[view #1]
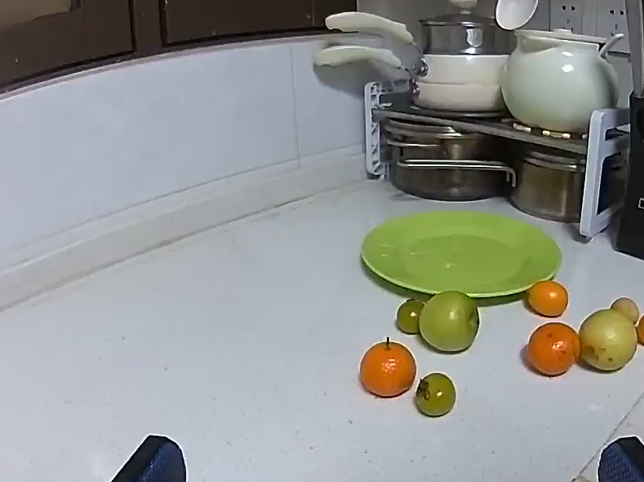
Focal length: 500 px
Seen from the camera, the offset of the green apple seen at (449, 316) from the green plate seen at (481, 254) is 57 millimetres to the left, 65 millimetres down and 176 millimetres back.
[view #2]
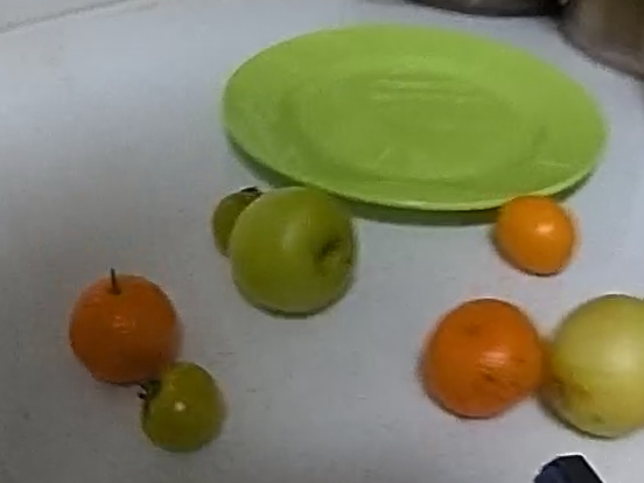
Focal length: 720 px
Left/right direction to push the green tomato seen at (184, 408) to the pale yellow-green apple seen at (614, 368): right.
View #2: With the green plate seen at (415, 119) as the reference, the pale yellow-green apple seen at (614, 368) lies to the right in the picture.
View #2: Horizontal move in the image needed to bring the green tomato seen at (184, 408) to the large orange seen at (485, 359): right.
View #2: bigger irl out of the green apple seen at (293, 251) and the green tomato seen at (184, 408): the green apple
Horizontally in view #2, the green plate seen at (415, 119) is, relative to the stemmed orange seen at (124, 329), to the right.
